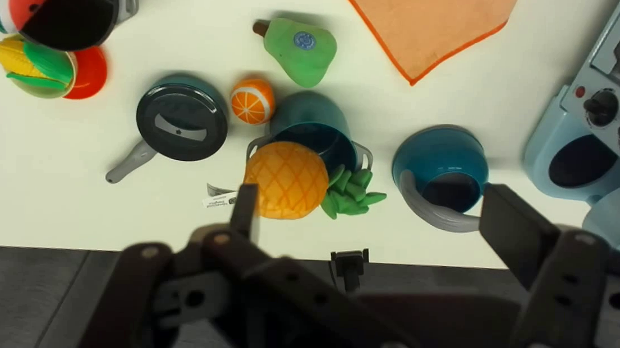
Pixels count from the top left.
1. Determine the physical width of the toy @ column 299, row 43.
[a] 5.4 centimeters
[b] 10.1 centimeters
[a] 5.4 centimeters
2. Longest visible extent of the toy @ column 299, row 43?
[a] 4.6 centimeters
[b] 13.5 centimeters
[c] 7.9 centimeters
[c] 7.9 centimeters
